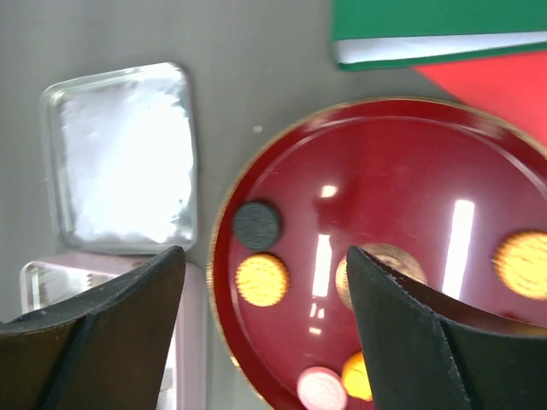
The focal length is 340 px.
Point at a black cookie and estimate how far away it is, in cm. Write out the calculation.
Position in the image: (257, 221)
Edge pixels: (240, 242), (275, 207)
Span in pixels = √((275 - 240)² + (242 - 207)²) = 49 px
Real span ≈ 4.5 cm
Depth = focal length × real span / span in pixels = 340 × 4.5 / 49 = 31.2 cm
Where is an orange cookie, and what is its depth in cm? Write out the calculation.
Position in the image: (261, 275)
Edge pixels: (235, 280), (288, 280)
Span in pixels = 288 - 235 = 53 px
Real span ≈ 5.0 cm
Depth = focal length × real span / span in pixels = 340 × 5.0 / 53 = 32.1 cm
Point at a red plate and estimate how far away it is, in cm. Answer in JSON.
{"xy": [379, 171], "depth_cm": 27.5}
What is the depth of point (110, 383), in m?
0.08
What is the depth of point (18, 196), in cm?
41.2
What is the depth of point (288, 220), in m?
0.30
